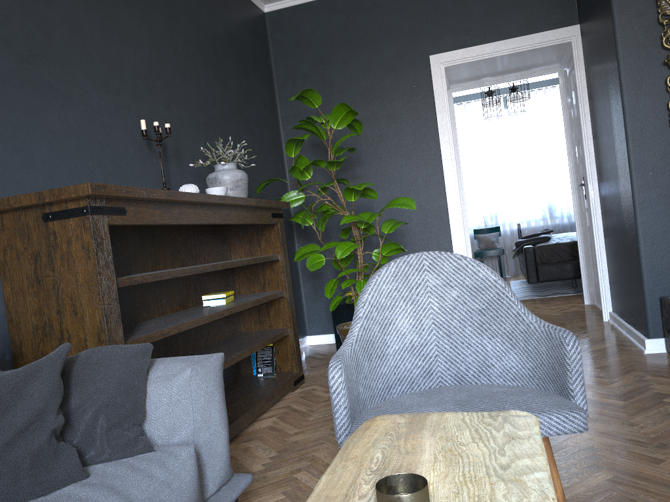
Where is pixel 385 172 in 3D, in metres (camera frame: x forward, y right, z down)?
(4.89, 0.42, -0.74)

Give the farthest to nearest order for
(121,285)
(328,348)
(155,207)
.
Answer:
(328,348)
(155,207)
(121,285)

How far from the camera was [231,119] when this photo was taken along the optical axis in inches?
163

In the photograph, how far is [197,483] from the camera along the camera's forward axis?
4.65 feet

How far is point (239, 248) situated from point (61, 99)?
59.9 inches

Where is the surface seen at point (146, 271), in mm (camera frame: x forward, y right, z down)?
(2865, -929, 56)

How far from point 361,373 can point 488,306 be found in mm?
424

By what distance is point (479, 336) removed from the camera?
1714 millimetres

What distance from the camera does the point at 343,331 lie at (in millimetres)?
3811

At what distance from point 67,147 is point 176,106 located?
3.41 ft

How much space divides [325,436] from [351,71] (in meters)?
3.31

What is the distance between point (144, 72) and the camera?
10.3 ft

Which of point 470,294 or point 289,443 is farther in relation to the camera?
point 289,443

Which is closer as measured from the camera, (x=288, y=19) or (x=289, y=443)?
(x=289, y=443)

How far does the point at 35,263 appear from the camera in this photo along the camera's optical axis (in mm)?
2011

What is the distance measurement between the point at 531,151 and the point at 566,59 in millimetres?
3955

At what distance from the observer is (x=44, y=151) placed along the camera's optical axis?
7.73 ft

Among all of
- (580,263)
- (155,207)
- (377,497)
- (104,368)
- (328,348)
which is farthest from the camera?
(580,263)

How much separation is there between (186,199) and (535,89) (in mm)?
7651

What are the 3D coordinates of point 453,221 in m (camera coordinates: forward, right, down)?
(4.73, 0.97, -0.31)

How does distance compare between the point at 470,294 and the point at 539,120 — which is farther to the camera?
the point at 539,120

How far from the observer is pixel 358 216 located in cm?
377

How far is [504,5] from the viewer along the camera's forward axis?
4.56m
